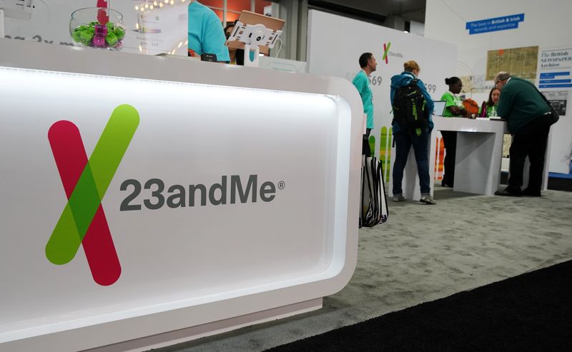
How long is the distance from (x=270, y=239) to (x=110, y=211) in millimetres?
634

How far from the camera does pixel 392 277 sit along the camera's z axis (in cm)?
251

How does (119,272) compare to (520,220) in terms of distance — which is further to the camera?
(520,220)

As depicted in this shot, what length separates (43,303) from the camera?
1438mm

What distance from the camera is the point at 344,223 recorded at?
202cm

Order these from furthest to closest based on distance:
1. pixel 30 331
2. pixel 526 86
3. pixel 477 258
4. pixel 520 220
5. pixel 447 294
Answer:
pixel 526 86 → pixel 520 220 → pixel 477 258 → pixel 447 294 → pixel 30 331

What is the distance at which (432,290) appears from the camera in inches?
91.4

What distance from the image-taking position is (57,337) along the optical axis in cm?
140

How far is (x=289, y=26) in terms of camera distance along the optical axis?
483 inches

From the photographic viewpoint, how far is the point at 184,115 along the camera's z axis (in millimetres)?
1616

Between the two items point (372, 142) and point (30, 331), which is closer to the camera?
point (30, 331)

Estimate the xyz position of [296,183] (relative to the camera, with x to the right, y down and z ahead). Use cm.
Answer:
(4, 3, 193)

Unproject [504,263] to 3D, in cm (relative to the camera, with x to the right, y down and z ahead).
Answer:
(128, 51, 283)

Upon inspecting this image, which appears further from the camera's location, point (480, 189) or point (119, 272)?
point (480, 189)

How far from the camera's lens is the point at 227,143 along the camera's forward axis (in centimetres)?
172

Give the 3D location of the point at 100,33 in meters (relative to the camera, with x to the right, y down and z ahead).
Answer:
(-0.61, -0.47, 1.59)

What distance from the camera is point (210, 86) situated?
5.38 feet

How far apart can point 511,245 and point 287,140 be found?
2182 mm

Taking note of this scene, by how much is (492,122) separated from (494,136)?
0.18 metres

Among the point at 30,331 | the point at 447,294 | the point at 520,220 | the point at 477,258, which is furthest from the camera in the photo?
the point at 520,220

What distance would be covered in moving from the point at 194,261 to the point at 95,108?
624mm

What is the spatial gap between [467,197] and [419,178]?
87cm

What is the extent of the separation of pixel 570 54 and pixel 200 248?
27.9 feet
